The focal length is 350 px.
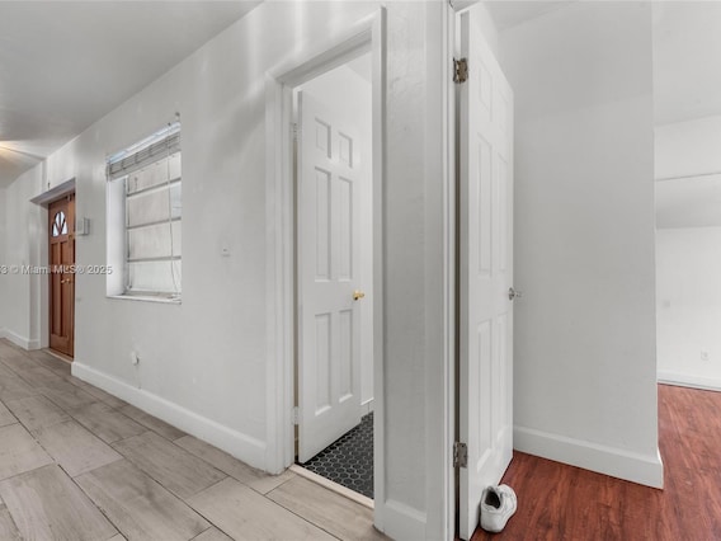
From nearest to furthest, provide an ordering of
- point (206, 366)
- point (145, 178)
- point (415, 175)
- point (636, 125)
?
point (415, 175)
point (636, 125)
point (206, 366)
point (145, 178)

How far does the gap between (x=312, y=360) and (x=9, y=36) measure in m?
2.67

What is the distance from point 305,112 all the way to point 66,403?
2971 millimetres

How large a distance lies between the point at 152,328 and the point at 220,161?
4.52 ft

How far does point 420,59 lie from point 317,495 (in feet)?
6.40

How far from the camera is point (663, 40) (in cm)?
223

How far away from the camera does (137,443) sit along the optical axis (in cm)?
214

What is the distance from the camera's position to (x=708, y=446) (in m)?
2.09

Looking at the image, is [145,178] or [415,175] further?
[145,178]

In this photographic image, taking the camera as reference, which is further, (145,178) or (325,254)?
(145,178)

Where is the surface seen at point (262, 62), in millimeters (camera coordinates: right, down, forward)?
(-536, -1127, 1902)

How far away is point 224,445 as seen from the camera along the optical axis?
207cm

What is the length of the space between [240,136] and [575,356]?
7.47ft

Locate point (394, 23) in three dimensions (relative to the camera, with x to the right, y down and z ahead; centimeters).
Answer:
(13, -100, 142)

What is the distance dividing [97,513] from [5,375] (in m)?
3.25

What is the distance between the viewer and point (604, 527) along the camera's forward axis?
1.47 metres

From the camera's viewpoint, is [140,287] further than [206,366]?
Yes

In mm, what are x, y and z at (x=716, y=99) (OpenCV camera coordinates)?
(2790, -1339, 2803)

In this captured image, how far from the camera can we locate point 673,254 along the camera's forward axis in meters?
3.33

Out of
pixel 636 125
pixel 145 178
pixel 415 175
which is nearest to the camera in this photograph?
pixel 415 175

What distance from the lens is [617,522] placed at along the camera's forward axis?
4.93 feet

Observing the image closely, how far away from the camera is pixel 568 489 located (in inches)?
68.1

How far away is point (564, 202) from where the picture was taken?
204 centimetres
